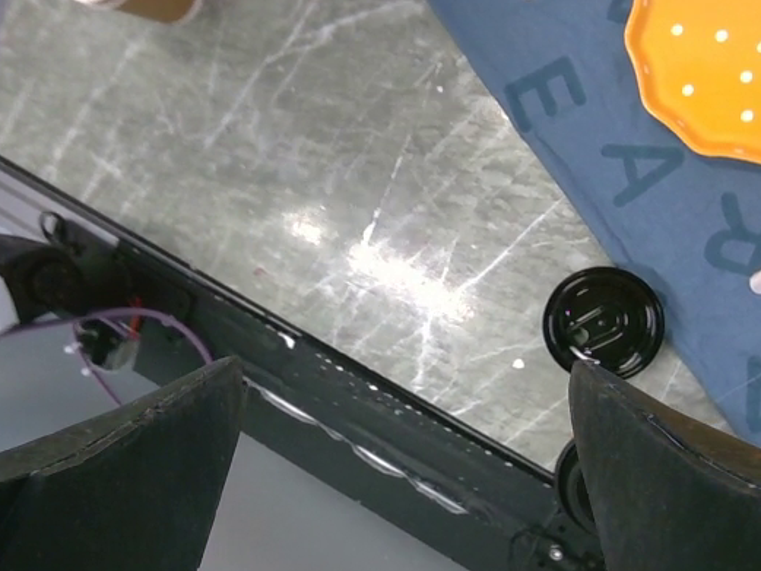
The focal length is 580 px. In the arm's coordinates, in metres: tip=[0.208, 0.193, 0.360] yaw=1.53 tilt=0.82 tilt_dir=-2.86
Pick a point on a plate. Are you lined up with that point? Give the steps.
Plate: at (755, 51)
Where the gripper would land if it went straight down: (557, 285)
Error right in the image ≈ 0.133 m
Error up in the image ≈ 0.169 m
Image right, in the arm's axes = (cos(yaw), sin(yaw)) = (cos(1.53), sin(1.53)) = (0.041, 0.999)
Image up, in the arm's axes = (-sin(yaw), cos(yaw)) = (-0.999, 0.041)
Move = error right · image right + error up · image up = 0.133 · (0.041, 0.999) + 0.169 · (-0.999, 0.041) = (-0.163, 0.140) m
Goal = tip + move = (0.208, 0.193) + (-0.163, 0.140) = (0.045, 0.333) m
Distance to move = √((-0.163)² + 0.140²) = 0.215 m
Lined up (within 0.02 m)? 0.215 ≥ 0.02, so no
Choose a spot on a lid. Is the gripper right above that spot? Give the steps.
Lid: at (603, 314)
Where the gripper would land if it went straight down: (557, 285)
Error right in the image ≈ 0.035 m
Error up in the image ≈ -0.023 m
Image right, in the arm's axes = (cos(yaw), sin(yaw)) = (cos(1.53), sin(1.53)) = (0.041, 0.999)
Image up, in the arm's axes = (-sin(yaw), cos(yaw)) = (-0.999, 0.041)
Move = error right · image right + error up · image up = 0.035 · (0.041, 0.999) + (-0.023) · (-0.999, 0.041) = (0.024, 0.034) m
Goal = tip + move = (0.208, 0.193) + (0.024, 0.034) = (0.232, 0.227) m
Distance to move = √(0.024² + 0.034²) = 0.042 m
Lined up (within 0.02 m)? 0.042 ≥ 0.02, so no
